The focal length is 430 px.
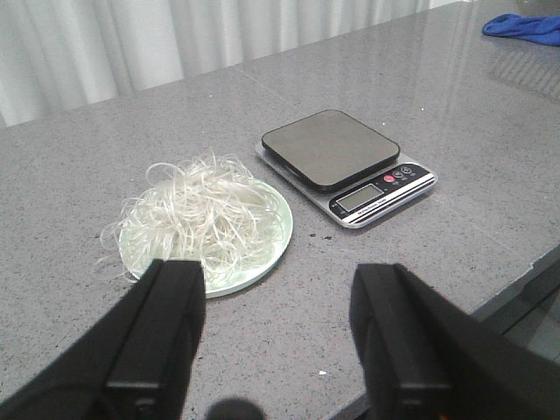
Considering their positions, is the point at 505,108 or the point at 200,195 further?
the point at 505,108

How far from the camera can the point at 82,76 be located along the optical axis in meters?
0.728

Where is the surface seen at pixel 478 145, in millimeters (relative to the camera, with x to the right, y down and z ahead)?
(273, -62, 598)

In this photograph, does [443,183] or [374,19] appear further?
[374,19]

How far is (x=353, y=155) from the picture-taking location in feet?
1.731

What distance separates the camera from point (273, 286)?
420 millimetres

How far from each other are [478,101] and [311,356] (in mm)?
526

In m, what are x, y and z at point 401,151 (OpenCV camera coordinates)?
(0.167, -0.054, 0.596)

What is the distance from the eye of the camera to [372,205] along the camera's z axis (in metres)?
0.476

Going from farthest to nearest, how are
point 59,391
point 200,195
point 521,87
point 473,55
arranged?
point 473,55
point 521,87
point 200,195
point 59,391

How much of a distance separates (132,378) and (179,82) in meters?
0.782

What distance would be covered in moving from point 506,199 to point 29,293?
526 millimetres

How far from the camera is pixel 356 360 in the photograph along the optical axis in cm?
35.8

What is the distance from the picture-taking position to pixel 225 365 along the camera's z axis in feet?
1.178

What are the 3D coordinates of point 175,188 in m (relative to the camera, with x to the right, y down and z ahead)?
(-0.102, -0.002, 0.415)

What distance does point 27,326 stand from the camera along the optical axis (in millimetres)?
396

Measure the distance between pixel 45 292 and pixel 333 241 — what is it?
0.295 metres

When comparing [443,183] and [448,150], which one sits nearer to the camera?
[443,183]

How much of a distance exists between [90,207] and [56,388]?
0.498m

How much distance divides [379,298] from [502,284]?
14.61 inches

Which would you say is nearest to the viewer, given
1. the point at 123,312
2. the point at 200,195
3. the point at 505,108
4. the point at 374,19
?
the point at 123,312

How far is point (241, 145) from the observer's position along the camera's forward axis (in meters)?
0.622

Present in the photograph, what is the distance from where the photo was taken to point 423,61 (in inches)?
32.84
